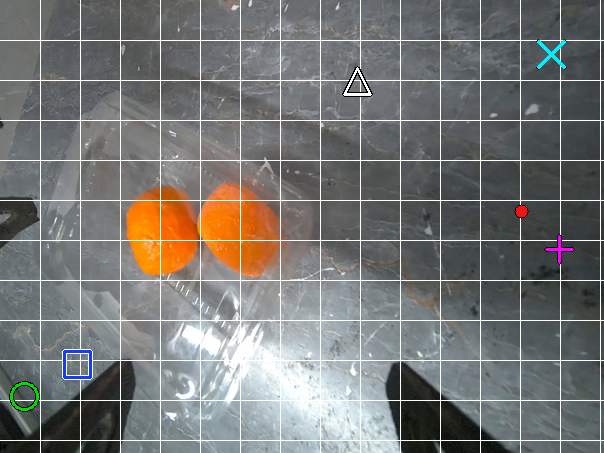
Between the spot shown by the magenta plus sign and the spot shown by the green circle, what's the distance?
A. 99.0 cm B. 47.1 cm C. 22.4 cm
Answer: B
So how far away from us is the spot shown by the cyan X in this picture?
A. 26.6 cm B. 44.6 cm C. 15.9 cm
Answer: C
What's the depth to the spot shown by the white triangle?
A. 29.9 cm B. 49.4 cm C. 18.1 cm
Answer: C
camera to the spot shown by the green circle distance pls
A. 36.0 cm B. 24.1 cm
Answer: B
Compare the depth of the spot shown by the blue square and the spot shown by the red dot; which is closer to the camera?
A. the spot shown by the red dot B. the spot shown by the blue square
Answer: A
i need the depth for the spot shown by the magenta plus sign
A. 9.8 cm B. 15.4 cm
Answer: B
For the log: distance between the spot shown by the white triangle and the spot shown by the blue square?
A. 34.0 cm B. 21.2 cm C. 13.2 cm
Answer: A
